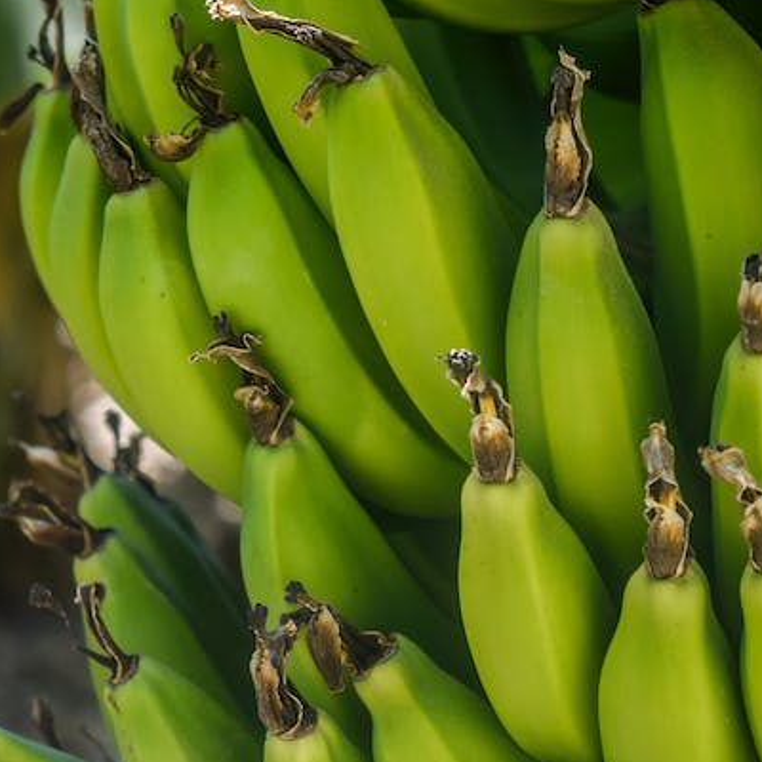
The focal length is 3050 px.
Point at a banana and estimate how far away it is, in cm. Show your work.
Pixel: (581, 349)
Edges: (559, 56), (612, 585)
Size in pixels = sqrt((612 - 559)**2 + (585 - 56)**2) = 532 px
Physical size ~ 13.0 cm
Distance = focal length * physical size / size in pixels = 3050 * 13.0 / 532 = 74.5 cm
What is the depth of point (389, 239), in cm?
75.6
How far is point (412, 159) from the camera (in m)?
0.753
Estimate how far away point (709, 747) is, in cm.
73.6
